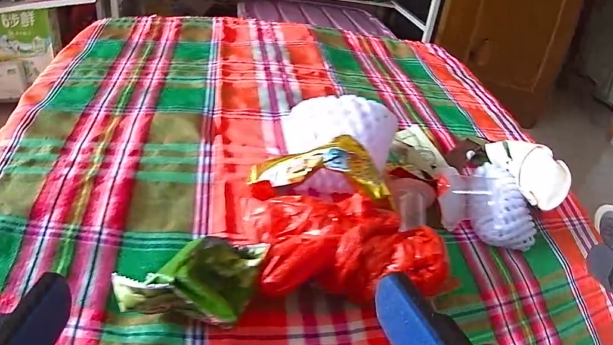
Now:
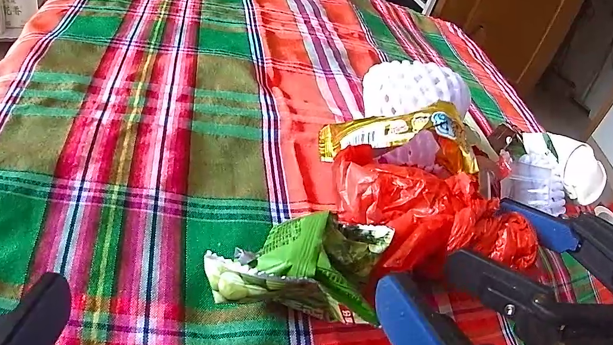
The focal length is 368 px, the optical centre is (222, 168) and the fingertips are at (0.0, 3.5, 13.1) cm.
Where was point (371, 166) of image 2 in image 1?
[271, 199]
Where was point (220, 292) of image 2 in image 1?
[123, 302]
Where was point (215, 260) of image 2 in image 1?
[117, 278]
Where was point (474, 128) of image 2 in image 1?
[424, 148]
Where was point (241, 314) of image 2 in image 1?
[148, 319]
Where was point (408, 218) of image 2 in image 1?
[295, 239]
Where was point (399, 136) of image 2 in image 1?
[296, 173]
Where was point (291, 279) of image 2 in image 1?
[160, 287]
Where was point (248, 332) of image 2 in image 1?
[151, 332]
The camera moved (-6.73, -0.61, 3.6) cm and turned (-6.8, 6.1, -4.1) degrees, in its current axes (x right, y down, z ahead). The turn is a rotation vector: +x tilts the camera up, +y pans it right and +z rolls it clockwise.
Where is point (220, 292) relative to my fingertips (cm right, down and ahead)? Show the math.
Match in image 1: (123, 302)
Lens distortion: large, but it has little effect on this depth
Without the rotation = (123, 302) rotated by (6.8, -6.1, 4.1) degrees = (76, 249)
Disparity in x = 76 - 220 = -144 px
Pixels from centre = 76 - 222 = -146 px
Depth = (focal length * move right - pixels from centre * move ahead) / disparity = (368 * (-6.73) - (-146) * 3.6) / (-144) = (-2476.64 - (-525.6)) / (-144) = -1951.04 / (-144) = 13.5 cm
Right of the camera ~ -0.1 cm
Down from the camera ~ 4.7 cm
From the fingertips = (right, down, depth) - fingertips = (-0.1, 4.7, 13.5) - (0.0, 3.5, 13.1) = (-0.1, 1.2, 0.4) cm
If I closed now, would that point be between the fingertips? maybe
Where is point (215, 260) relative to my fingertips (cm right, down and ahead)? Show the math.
Match in image 1: (117, 278)
Lens distortion: small
Without the rotation = (117, 278) rotated by (6.8, -6.1, 4.1) degrees = (70, 226)
Disparity in x = 70 - 215 = -145 px
Pixels from centre = 70 - 222 = -152 px
Depth = (focal length * move right - pixels from centre * move ahead) / disparity = (368 * (-6.73) - (-152) * 3.6) / (-145) = (-2476.64 - (-547.2)) / (-145) = -1929.44 / (-145) = 13.3 cm
Right of the camera = (x - centre x) * depth / focal length = (215 - 222) * 13.3 / 368 = -0.3 cm
Down from the camera = (y - centre y) * depth / focal length = (260 - 168) * 13.3 / 368 = 3.3 cm
From the fingertips = (right, down, depth) - fingertips = (-0.3, 3.3, 13.3) - (0.0, 3.5, 13.1) = (-0.3, -0.2, 0.2) cm
If I closed now, would that point be between the fingertips? yes
